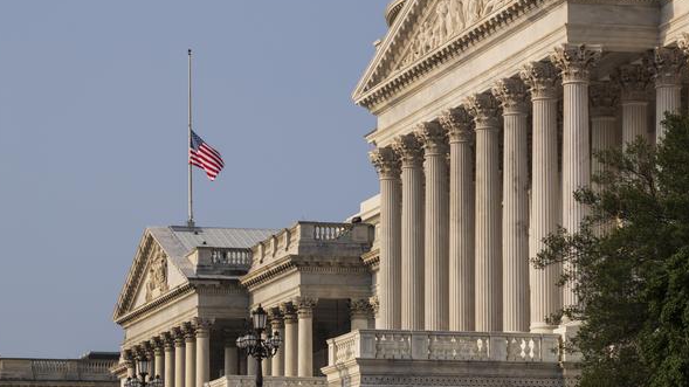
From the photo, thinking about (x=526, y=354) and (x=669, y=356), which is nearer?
(x=669, y=356)

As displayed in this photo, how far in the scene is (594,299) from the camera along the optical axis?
67183 mm

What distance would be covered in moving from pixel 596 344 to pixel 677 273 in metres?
8.83

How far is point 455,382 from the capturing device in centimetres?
7674

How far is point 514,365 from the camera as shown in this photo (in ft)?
255

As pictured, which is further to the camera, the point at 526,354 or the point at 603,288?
the point at 526,354

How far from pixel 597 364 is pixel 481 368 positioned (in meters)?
10.1

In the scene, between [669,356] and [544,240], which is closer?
[669,356]

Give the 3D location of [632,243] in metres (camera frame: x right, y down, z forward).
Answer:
(7.38, 1.29, 65.62)

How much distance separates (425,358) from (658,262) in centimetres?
1497

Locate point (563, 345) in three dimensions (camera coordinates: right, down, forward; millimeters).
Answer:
(6618, 4600, 77430)

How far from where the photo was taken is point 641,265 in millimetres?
64498

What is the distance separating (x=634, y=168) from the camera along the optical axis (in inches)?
2695

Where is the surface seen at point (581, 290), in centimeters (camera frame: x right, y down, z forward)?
(641, 262, 6906)

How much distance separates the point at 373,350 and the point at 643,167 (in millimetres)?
12416

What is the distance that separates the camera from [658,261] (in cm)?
6344

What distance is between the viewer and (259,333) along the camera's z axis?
78.6 m

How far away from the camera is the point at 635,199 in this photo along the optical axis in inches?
2579

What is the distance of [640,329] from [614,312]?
0.95m

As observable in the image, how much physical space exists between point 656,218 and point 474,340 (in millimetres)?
14021

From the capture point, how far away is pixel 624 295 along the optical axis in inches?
2603
